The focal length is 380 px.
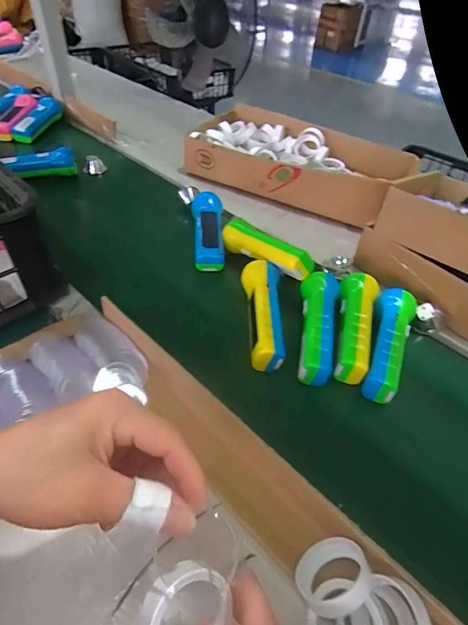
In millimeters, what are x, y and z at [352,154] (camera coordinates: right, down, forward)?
(246, -328, 799)

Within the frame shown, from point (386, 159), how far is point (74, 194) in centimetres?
63.3

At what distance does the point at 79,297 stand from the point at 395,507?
0.487m

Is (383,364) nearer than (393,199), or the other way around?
(383,364)

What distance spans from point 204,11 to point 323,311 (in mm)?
967

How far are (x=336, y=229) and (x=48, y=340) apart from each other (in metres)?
0.484

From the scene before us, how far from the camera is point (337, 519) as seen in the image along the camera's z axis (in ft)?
0.992

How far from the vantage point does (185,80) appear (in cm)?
113.8

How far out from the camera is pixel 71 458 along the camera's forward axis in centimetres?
18.5

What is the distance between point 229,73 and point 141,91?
2.462 feet

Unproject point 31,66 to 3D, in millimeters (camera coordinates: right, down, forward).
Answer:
(-644, -783, 1220)

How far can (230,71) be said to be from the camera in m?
1.727

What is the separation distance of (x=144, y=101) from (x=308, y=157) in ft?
1.919

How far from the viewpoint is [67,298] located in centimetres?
51.2

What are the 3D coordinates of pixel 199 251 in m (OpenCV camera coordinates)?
(-0.051, -0.091, 0.567)

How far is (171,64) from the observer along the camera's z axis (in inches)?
76.39

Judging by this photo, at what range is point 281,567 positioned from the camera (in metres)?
0.309

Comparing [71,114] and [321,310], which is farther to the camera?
[71,114]

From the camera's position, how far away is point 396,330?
0.462 meters

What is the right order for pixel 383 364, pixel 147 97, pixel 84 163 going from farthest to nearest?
1. pixel 147 97
2. pixel 84 163
3. pixel 383 364

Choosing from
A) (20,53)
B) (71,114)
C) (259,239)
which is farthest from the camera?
(20,53)

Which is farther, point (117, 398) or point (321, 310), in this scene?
point (321, 310)

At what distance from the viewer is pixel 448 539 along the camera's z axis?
1.431 ft
